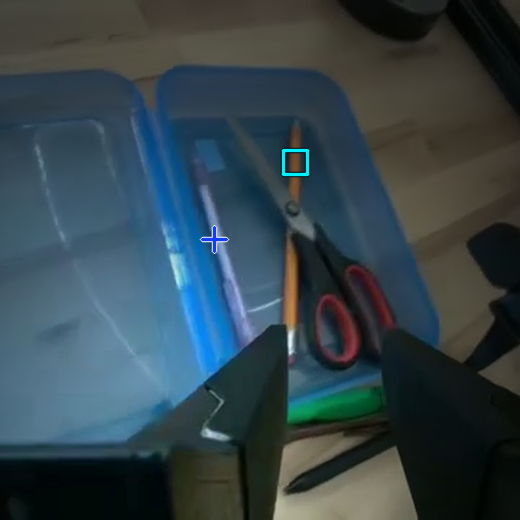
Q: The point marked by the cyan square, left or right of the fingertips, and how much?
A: 0.9 cm to the left.
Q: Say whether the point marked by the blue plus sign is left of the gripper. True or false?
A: True.
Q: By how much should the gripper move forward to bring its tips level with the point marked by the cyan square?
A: 26.0 cm.
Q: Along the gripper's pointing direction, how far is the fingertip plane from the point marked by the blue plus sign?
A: 19.6 cm.
